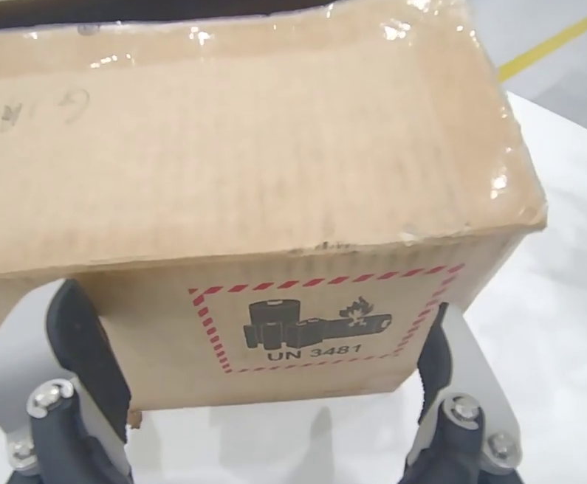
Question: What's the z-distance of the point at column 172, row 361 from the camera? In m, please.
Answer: Roughly 0.161m from the viewpoint.

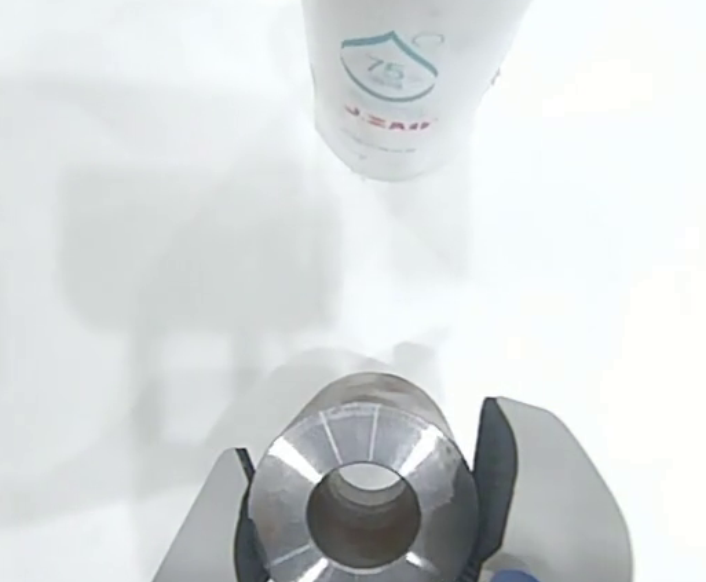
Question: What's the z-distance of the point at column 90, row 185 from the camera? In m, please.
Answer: Roughly 0.198m from the viewpoint.

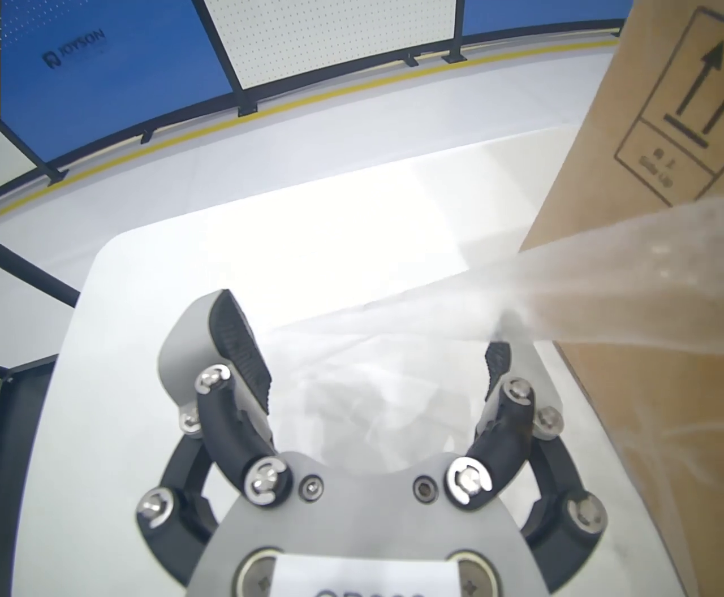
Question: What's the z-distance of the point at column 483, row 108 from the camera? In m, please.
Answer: Roughly 1.499m from the viewpoint.

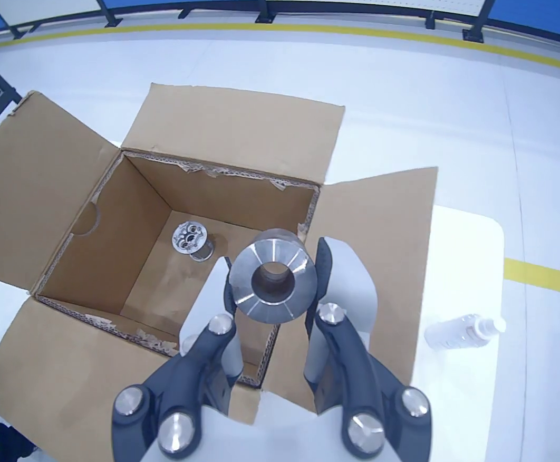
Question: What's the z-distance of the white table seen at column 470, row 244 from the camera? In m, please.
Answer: Roughly 0.425m from the viewpoint.

